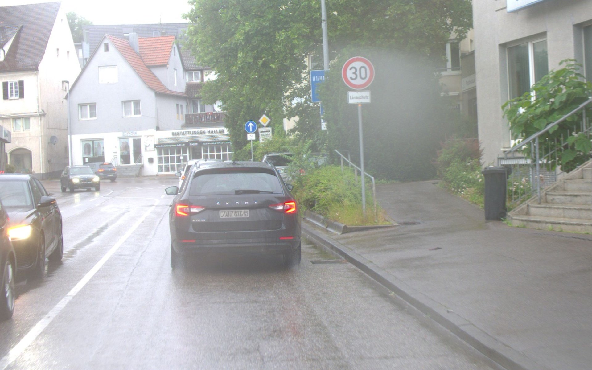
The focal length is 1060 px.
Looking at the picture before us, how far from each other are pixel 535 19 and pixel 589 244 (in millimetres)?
9752

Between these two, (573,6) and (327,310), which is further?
(573,6)

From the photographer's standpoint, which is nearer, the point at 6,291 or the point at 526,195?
the point at 6,291

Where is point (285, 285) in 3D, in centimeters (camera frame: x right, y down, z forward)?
(-11, 127, 1286)

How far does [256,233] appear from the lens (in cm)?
1320

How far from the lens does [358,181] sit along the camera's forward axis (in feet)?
73.6

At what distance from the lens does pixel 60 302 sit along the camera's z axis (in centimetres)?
1192

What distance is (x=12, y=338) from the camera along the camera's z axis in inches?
377

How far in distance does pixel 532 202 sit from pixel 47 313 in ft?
35.0

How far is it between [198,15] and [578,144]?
2389cm

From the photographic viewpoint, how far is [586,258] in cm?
1252

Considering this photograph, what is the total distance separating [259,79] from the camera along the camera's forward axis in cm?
3555

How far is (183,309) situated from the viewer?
36.2ft

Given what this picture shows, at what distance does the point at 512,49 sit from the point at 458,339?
15987 millimetres

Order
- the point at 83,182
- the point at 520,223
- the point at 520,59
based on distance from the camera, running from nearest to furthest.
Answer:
the point at 520,223
the point at 520,59
the point at 83,182

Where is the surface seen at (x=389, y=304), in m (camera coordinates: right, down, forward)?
(1.01, 1.28, 11.10)

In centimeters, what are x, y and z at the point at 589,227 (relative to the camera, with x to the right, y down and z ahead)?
(413, 64, 1478)

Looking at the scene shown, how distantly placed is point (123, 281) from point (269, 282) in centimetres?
205

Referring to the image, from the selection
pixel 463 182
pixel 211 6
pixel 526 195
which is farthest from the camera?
pixel 211 6

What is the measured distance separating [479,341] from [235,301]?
3628 millimetres

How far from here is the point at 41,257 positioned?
13602 millimetres

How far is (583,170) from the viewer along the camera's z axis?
59.0ft

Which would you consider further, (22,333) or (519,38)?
(519,38)
